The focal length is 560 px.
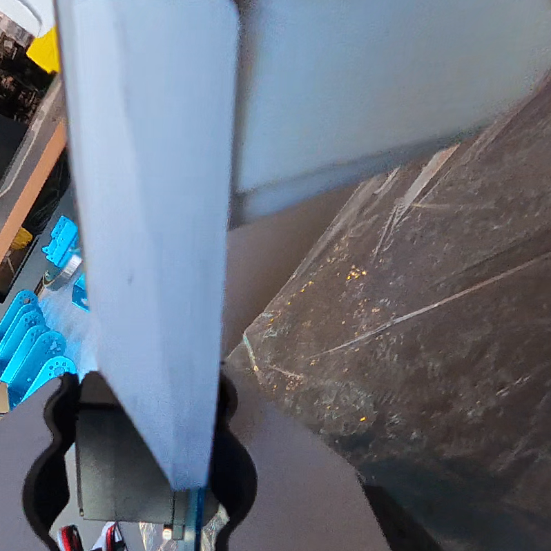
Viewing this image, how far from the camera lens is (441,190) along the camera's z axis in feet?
0.737

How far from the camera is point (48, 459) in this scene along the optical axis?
89 millimetres

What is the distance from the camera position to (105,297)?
71 millimetres

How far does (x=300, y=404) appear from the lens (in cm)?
20.9

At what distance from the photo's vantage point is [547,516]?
0.434ft

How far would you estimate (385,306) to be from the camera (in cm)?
20.9
